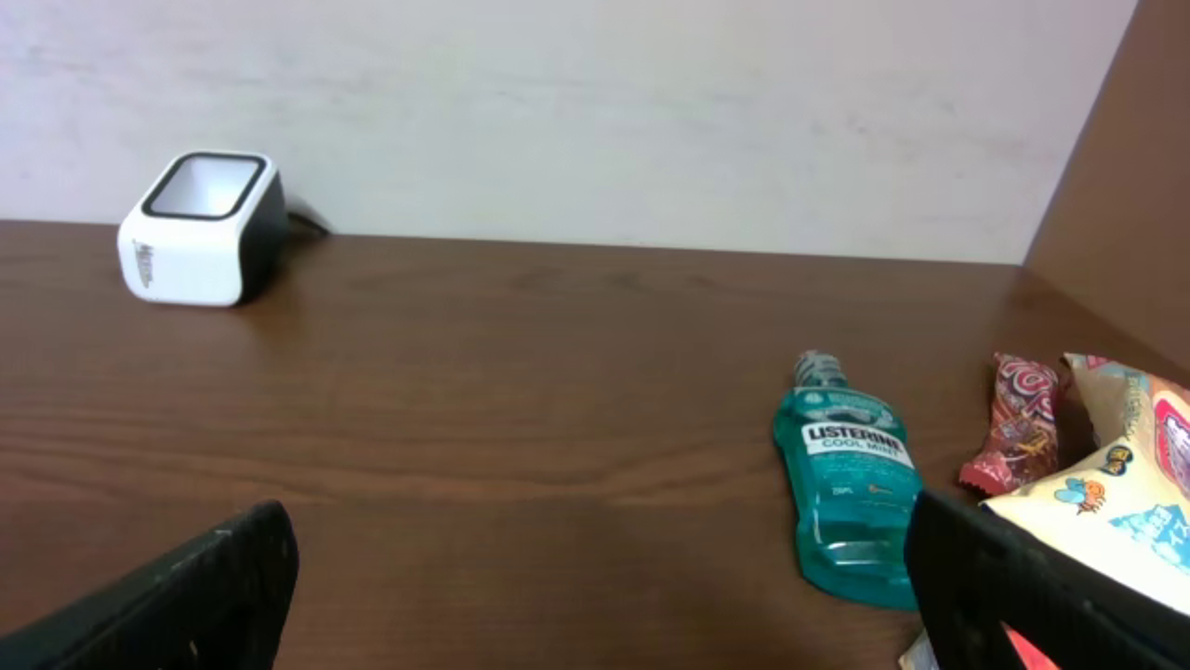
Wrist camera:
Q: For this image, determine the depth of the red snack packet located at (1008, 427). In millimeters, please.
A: 389 millimeters
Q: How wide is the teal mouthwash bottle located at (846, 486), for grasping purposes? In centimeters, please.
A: 6.7 centimeters
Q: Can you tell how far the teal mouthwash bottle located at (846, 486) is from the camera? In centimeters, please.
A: 30.1 centimeters
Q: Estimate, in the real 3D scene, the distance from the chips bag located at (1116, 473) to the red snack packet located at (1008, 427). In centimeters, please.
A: 11.8 centimeters
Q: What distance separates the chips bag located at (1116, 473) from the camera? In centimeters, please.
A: 27.5 centimeters
